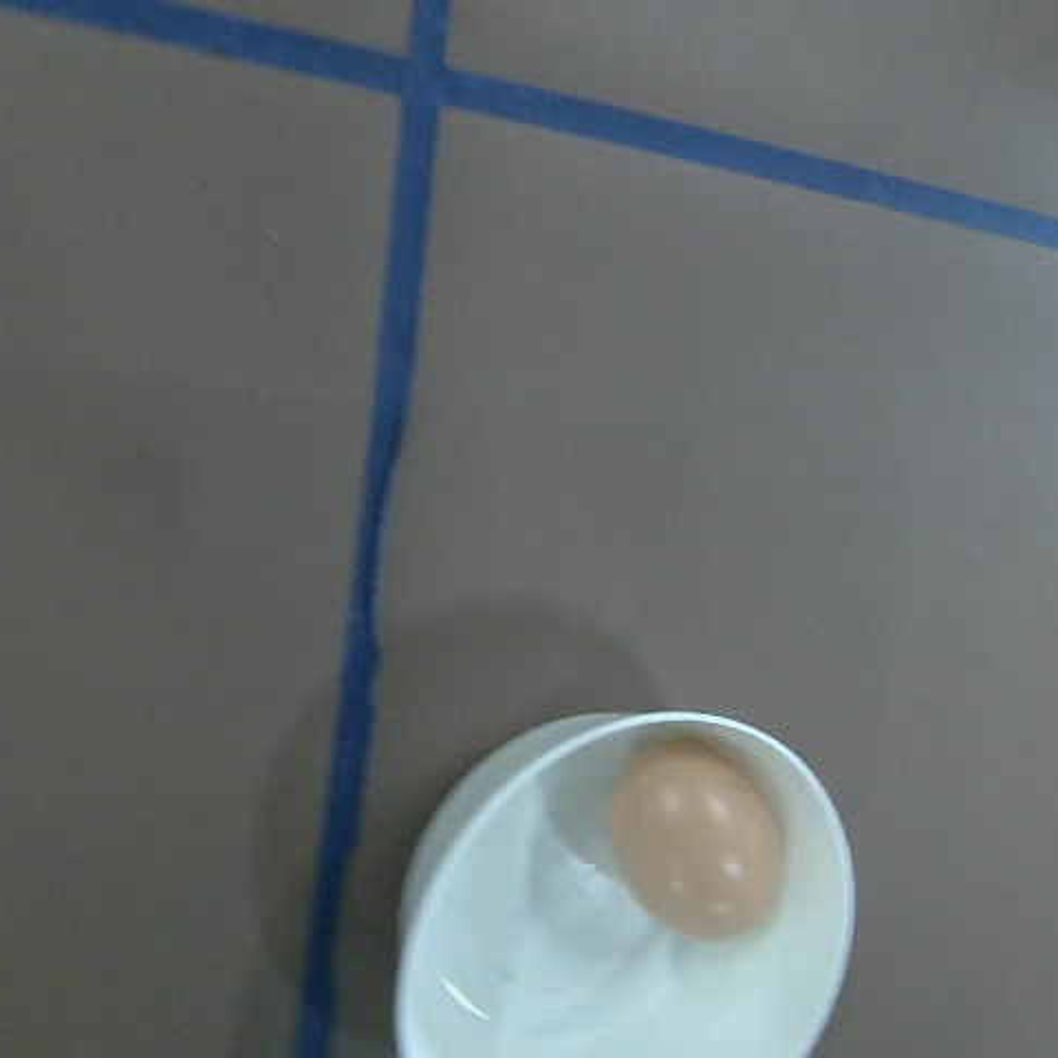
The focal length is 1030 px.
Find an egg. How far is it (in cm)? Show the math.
Pixel: (702, 794)
Opposite edges: (697, 741), (697, 937)
Size in the image = 937 - 741 = 196 px
True size ≈ 5.4 cm
Depth = focal length · true size / size in the image = 1030 · 5.4 / 196 = 28.4 cm
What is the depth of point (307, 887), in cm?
26.4
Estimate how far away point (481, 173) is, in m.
0.272
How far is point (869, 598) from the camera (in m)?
0.328
